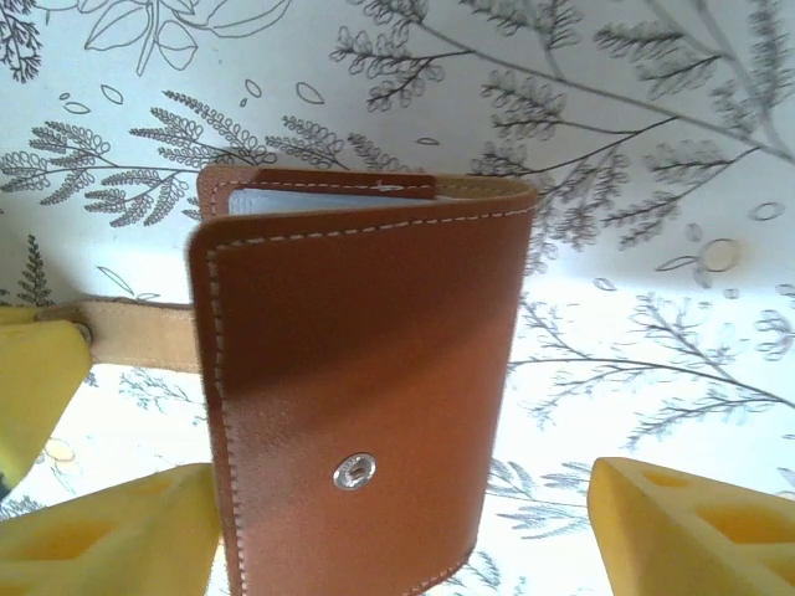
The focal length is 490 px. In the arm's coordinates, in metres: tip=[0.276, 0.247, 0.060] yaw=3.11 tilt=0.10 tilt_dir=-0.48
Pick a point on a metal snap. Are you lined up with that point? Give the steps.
Metal snap: pixel (354, 469)
Where the gripper would land: (409, 466)
Gap right in the picture ≈ -0.010 m
Gap up in the picture ≈ 0.004 m
Picture right, in the arm's axes = (cos(yaw), sin(yaw)) = (cos(3.11), sin(3.11)) = (-1.000, 0.032)
Picture up, in the arm's axes = (-sin(yaw), cos(yaw)) = (-0.032, -1.000)
Move = gap right · picture right + gap up · picture up = -0.010 · (-1.000, 0.032) + 0.004 · (-0.032, -1.000) = (0.010, -0.004) m
Goal = tip + move = (0.276, 0.247) + (0.010, -0.004) = (0.286, 0.243) m
Distance to move = √(0.010² + (-0.004)²) = 0.011 m
Lined up (within 0.02 m)? 0.011 < 0.02, so yes
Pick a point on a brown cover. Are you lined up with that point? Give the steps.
Brown cover: pixel (362, 349)
Where the gripper would land: (409, 466)
Gap right in the picture ≈ -0.008 m
Gap up in the picture ≈ 0.028 m
Picture right, in the arm's axes = (cos(yaw), sin(yaw)) = (cos(3.11), sin(3.11)) = (-1.000, 0.032)
Picture up, in the arm's axes = (-sin(yaw), cos(yaw)) = (-0.032, -1.000)
Move = gap right · picture right + gap up · picture up = -0.008 · (-1.000, 0.032) + 0.028 · (-0.032, -1.000) = (0.007, -0.028) m
Goal = tip + move = (0.276, 0.247) + (0.007, -0.028) = (0.283, 0.219) m
Distance to move = √(0.007² + (-0.028)²) = 0.029 m
Lined up (within 0.02 m)? 0.029 ≥ 0.02, so no
